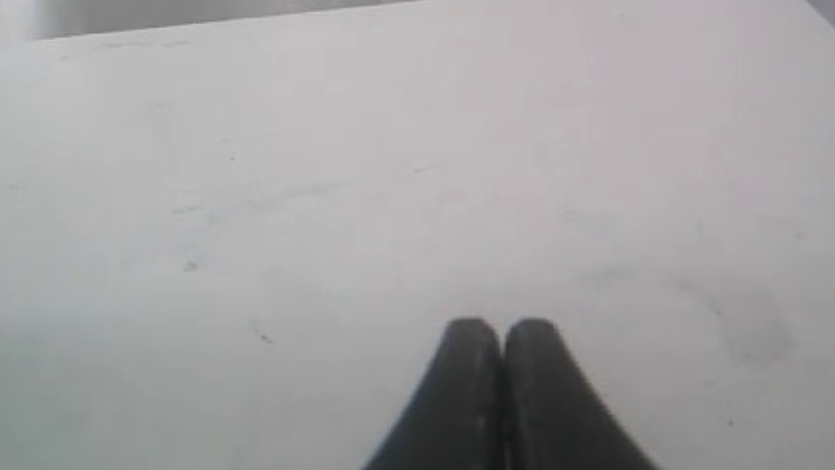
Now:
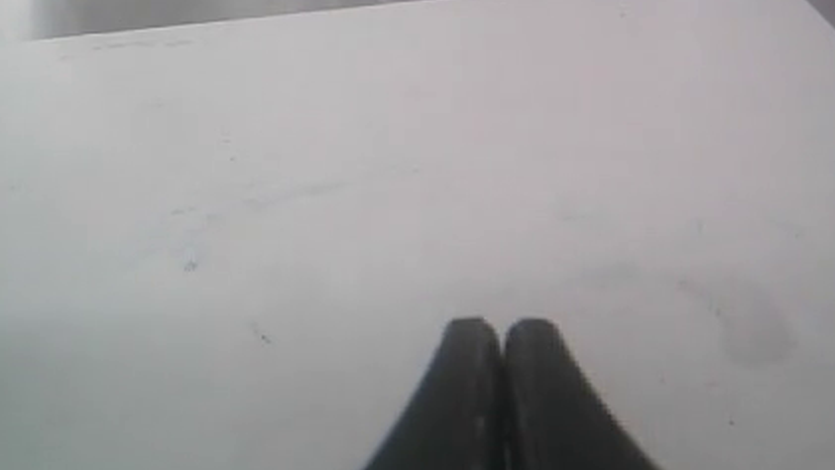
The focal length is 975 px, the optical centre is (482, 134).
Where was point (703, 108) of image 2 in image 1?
[703, 108]
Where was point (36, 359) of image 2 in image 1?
[38, 357]
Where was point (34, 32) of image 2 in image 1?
[38, 28]
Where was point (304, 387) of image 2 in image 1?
[305, 386]
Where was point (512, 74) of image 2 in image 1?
[513, 73]
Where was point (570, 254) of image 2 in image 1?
[570, 254]
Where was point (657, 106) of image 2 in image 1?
[658, 106]
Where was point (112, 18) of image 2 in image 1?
[113, 16]
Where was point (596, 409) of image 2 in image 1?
on the gripper
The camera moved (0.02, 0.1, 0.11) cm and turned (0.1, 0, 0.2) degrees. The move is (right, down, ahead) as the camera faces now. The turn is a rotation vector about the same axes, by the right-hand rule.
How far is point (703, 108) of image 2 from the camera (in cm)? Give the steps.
In image 1: (703, 108)
Lens distortion: small
Without the rotation = (703, 108) rotated by (-0.1, 0, -0.2) degrees = (703, 109)
Parallax in y = 109 - 108 = 1 px, too small to triangulate
Depth ≈ 56.1 cm
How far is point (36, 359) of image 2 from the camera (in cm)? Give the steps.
In image 1: (38, 357)
Lens distortion: small
Without the rotation = (38, 357) rotated by (-0.1, 0, -0.2) degrees = (39, 360)
Parallax in x = 39 - 36 = 3 px, too small to triangulate
Depth ≈ 41.6 cm
